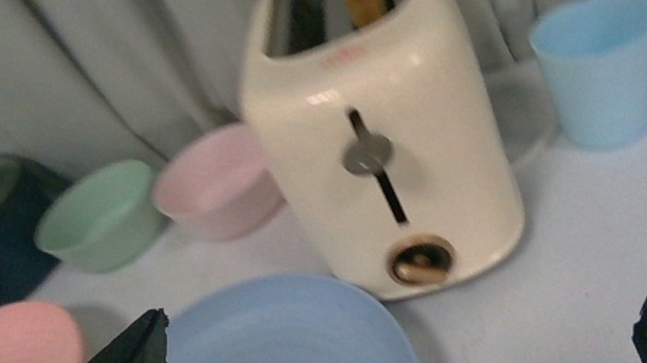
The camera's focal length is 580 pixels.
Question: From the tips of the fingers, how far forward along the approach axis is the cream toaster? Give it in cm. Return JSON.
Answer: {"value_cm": 18.0}

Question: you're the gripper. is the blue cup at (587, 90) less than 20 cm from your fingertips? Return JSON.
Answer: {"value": false}

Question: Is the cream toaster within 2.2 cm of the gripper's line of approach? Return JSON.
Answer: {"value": false}

